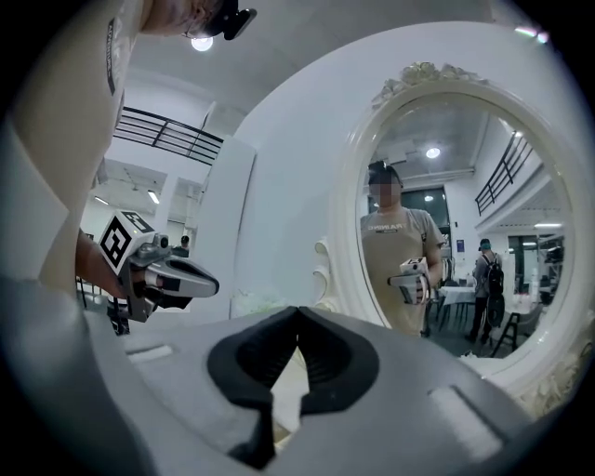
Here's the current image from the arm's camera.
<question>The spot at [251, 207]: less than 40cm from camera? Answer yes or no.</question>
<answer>no</answer>
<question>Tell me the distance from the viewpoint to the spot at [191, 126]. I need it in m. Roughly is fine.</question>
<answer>2.25</answer>
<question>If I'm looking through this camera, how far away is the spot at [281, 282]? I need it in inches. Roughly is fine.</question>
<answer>19</answer>
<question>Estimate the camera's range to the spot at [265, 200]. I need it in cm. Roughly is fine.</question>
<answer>68</answer>
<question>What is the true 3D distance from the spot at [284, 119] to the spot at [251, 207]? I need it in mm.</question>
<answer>620</answer>
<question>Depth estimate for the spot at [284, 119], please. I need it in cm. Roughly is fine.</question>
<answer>74</answer>
